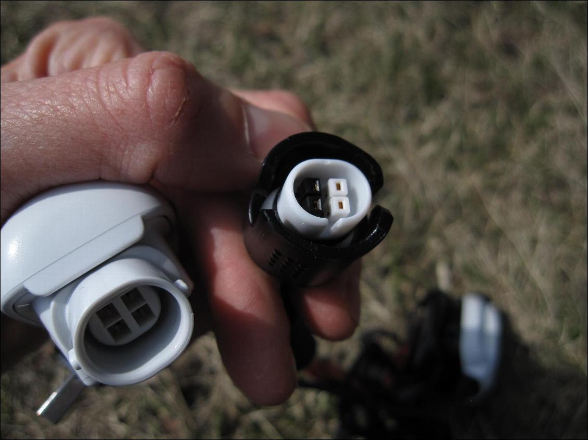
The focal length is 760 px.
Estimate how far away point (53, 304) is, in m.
0.148
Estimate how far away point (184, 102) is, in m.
0.162
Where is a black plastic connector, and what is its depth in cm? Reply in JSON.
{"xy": [290, 243], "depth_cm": 15.0}
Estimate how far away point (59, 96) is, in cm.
16.2
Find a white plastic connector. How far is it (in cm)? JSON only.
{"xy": [334, 199], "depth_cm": 15.3}
